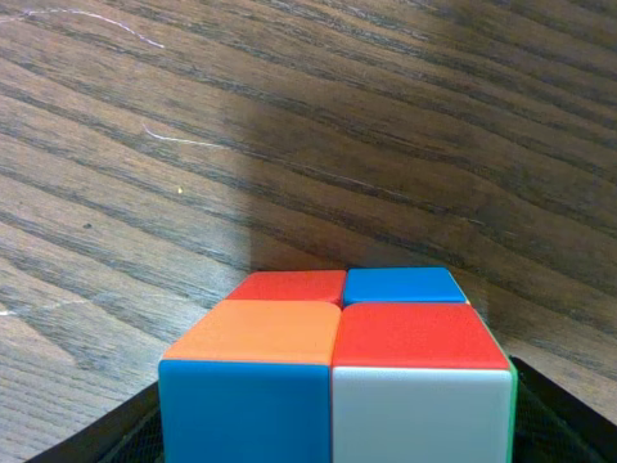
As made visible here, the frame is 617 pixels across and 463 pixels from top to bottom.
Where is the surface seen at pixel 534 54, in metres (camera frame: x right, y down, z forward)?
(0.051, -0.040, 0.090)

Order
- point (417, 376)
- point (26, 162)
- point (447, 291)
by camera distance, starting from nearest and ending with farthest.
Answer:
point (417, 376), point (447, 291), point (26, 162)

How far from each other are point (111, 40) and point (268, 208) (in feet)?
0.18

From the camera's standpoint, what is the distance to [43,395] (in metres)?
0.13

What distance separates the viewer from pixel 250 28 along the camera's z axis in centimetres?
10.1

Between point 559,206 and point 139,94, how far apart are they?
0.11 meters

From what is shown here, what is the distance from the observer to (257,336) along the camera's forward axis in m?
0.07

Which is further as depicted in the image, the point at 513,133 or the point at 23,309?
the point at 23,309

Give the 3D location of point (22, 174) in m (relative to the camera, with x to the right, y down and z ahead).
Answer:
(-0.075, -0.015, 0.116)

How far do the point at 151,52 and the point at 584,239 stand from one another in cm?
11.5

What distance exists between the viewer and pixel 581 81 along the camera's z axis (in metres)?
0.09

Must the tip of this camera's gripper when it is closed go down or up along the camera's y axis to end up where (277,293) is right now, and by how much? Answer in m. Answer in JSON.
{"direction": "up", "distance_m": 0.021}

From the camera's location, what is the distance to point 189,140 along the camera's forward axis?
107mm

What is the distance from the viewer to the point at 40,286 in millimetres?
121

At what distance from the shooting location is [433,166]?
0.10m

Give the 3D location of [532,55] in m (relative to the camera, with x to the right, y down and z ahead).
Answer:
(0.051, -0.040, 0.090)

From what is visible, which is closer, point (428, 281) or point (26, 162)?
point (428, 281)

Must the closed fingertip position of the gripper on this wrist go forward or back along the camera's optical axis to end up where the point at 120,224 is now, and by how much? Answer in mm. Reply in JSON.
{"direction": "forward", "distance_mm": 19}

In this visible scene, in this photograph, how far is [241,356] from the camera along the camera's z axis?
62 millimetres

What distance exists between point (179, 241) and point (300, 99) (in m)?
0.05

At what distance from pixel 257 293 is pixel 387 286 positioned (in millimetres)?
28

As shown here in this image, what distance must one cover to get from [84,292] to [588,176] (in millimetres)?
133

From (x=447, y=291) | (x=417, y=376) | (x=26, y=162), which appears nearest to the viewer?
(x=417, y=376)

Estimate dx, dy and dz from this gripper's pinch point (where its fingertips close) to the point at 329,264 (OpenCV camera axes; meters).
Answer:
(-0.003, -0.026, 0.011)

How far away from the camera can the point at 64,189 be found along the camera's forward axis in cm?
11.5

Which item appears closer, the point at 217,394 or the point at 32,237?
the point at 217,394

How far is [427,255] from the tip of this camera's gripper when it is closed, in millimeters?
36
